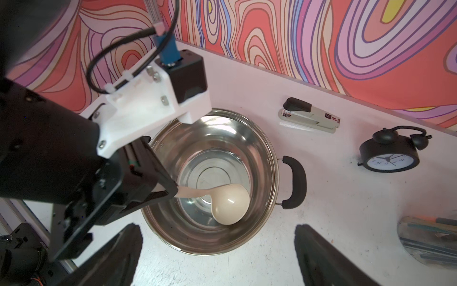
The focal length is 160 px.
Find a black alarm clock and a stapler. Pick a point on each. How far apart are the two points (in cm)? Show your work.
Black alarm clock: at (390, 155), depth: about 33.3 cm
Stapler: at (309, 116), depth: about 43.0 cm
Offset across the image: about 14.7 cm
Depth offset = 43.0 - 33.3 = 9.7 cm
Distance = sqrt(offset across the image^2 + depth offset^2) = sqrt(14.7^2 + 9.7^2) = 17.6 cm
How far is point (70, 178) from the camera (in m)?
0.103
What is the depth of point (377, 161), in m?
0.354
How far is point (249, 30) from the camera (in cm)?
54.0
